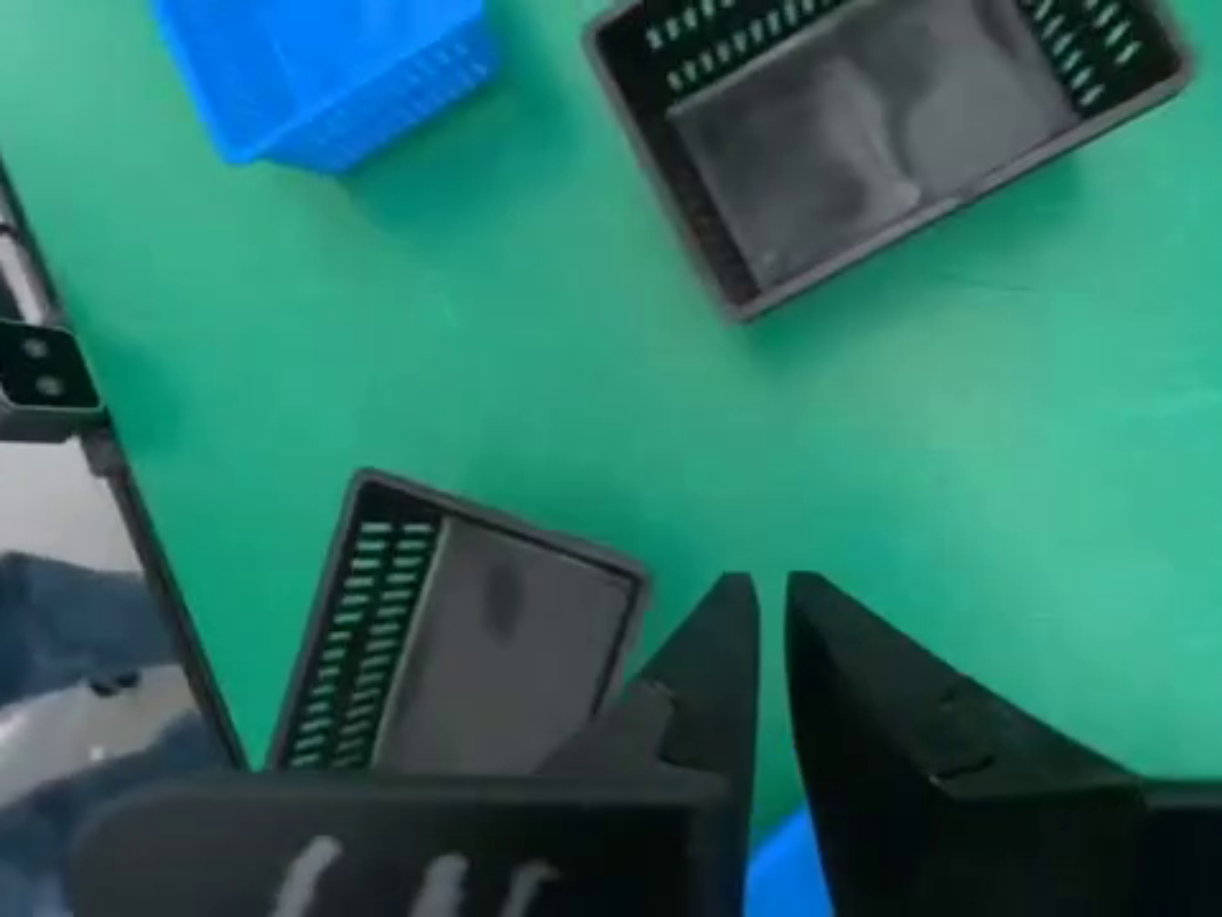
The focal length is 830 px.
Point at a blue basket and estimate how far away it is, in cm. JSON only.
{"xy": [342, 90], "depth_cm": 28.9}
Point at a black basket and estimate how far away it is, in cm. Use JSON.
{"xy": [833, 115], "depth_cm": 31.2}
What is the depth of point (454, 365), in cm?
34.5
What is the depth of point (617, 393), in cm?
33.2
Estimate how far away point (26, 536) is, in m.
1.328
